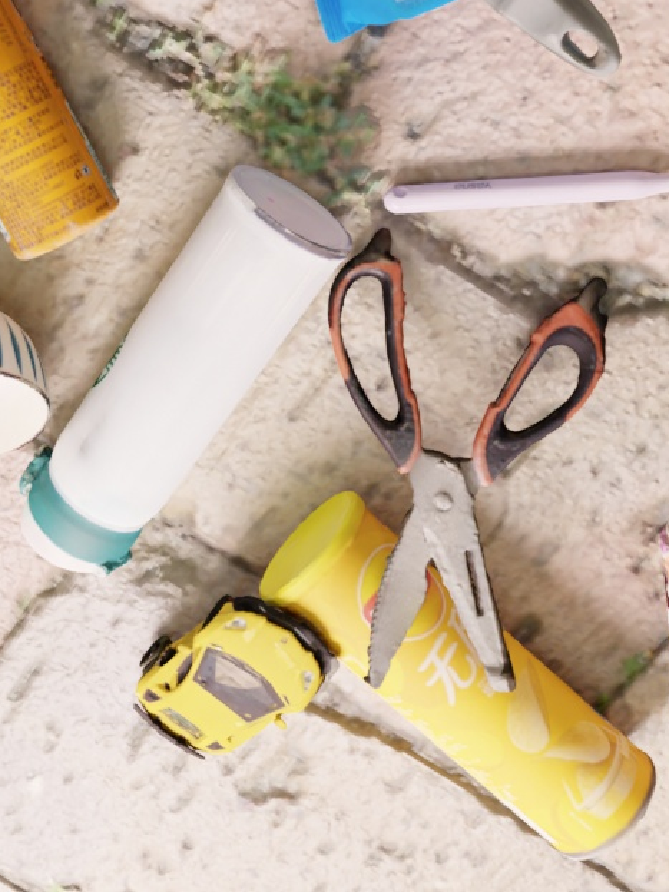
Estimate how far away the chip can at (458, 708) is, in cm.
67.0
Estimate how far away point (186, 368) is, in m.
0.613
